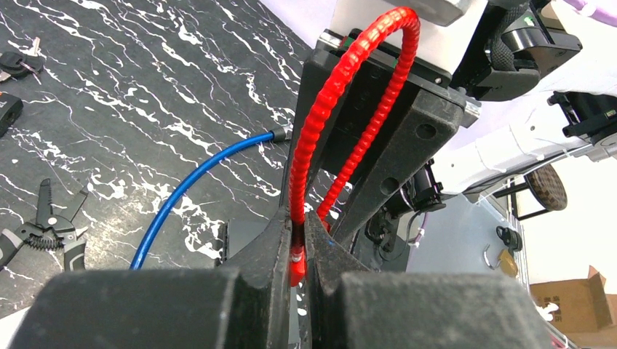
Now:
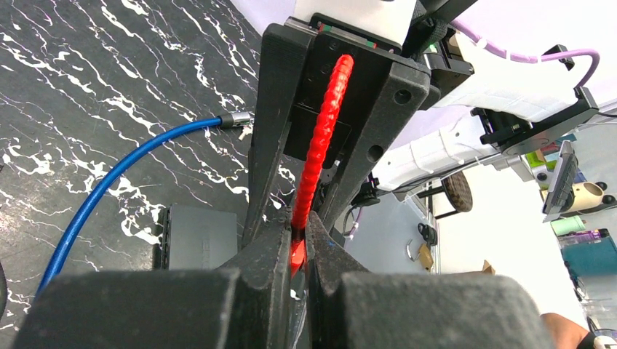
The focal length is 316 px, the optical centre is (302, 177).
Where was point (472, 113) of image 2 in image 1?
[550, 101]
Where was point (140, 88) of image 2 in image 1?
[197, 112]
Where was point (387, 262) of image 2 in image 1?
[461, 270]
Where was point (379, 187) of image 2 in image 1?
[443, 191]
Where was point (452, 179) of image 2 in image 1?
[537, 174]
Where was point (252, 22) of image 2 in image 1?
[299, 35]
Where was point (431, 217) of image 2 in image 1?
[512, 219]
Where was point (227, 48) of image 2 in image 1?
[276, 63]
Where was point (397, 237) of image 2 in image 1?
[471, 243]
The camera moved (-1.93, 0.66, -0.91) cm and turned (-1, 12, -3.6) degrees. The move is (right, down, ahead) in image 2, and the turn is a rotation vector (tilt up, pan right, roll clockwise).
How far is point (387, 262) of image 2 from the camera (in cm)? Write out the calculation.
Match in image 1: (461, 270)
Lens distortion: small
With the camera's turn undone = (461, 270) rotated by (1, -12, 3.6) degrees = (379, 264)
Shift in x = 379 - 387 = -8 px, too small to triangulate
Depth ≈ 78.6 cm
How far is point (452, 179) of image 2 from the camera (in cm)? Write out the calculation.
Match in image 1: (537, 174)
Lens distortion: small
With the camera's turn undone = (537, 174) rotated by (1, -12, 3.6) degrees = (447, 180)
Shift in x = 447 - 452 = -5 px, too small to triangulate
Depth ≈ 182.6 cm
